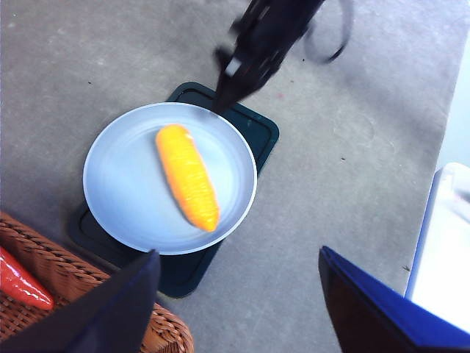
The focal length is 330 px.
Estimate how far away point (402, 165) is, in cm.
49.0
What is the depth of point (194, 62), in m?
0.527
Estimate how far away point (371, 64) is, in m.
0.576
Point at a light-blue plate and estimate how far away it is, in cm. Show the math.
Location: (131, 202)
Endpoints: (83, 178), (255, 178)
Span in pixels = 255 - 83 = 172 px
Real span ≈ 20.5 cm
Distance from the camera = focal length * real span / span in pixels = 330 * 20.5 / 172 = 39.3 cm
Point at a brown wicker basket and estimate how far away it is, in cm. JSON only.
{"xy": [62, 272], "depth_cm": 31.6}
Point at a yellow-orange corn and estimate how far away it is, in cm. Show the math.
Location: (188, 179)
Endpoints: (170, 186), (205, 172)
Span in pixels = sqrt((205 - 170)^2 + (186 - 172)^2) = 38 px
Real span ≈ 4.7 cm
Distance from the camera = focal length * real span / span in pixels = 330 * 4.7 / 38 = 40.8 cm
